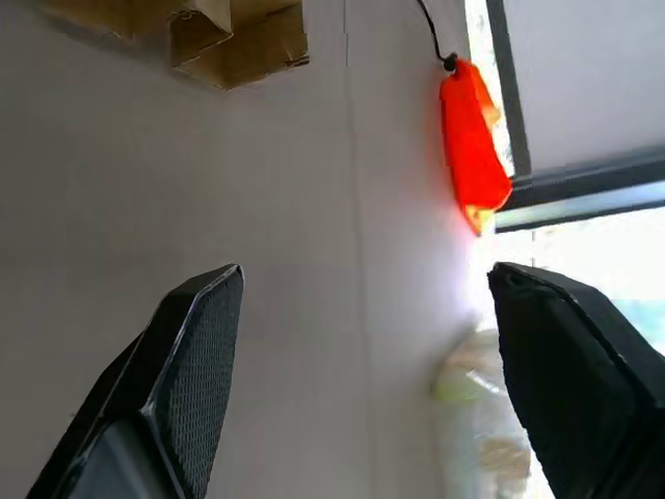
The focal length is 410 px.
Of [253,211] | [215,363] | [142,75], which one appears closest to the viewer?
[215,363]

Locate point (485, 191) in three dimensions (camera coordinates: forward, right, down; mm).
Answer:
(423, 165, -59)

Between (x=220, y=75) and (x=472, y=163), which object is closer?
(x=220, y=75)

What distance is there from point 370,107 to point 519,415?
0.272 meters

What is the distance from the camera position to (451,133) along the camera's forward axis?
0.433 m

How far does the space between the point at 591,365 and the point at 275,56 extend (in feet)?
0.458

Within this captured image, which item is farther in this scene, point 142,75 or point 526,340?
point 142,75

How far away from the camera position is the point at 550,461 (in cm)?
7.3

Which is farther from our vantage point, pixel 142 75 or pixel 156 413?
pixel 142 75

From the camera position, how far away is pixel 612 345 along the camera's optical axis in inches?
2.44

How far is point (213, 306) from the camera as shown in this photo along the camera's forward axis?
8.0cm

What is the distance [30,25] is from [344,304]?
7.07 inches

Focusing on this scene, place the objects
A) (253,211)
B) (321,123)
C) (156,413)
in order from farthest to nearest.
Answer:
(321,123)
(253,211)
(156,413)

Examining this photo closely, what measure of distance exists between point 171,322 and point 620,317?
75 millimetres

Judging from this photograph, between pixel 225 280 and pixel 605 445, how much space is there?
74mm

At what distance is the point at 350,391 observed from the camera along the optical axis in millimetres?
222

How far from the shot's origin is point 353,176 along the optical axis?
0.273 m

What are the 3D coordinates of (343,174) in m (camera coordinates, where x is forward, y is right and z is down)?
(0.261, 0.011, -0.048)

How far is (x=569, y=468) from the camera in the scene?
68 millimetres

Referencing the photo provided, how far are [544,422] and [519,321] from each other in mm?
19

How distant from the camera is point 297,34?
14.8 cm

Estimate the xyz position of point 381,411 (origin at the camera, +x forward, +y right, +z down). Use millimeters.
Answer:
(247, 33, 98)

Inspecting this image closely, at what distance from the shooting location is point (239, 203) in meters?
0.172
